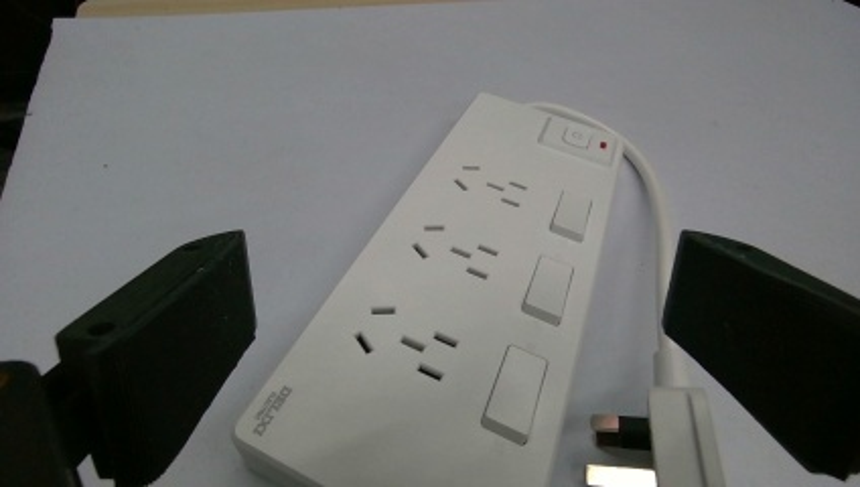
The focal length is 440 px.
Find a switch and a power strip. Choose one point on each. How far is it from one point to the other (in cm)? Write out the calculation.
Switch: at (512, 404), depth ≈ 13.5 cm
Power strip: at (412, 396), depth ≈ 13.4 cm
Difference in the image plane ≈ 3.1 cm
Depth difference = 13.5 − 13.4 = 0.1 cm
Straight-line distance = √(difference in the image plane² + depth difference²) = √(3.1² + 0.1²) = 3.1 cm
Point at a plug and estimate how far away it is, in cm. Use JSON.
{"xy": [678, 435], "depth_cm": 12.6}
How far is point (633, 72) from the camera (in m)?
0.348
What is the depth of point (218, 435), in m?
0.144
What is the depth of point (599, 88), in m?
0.324
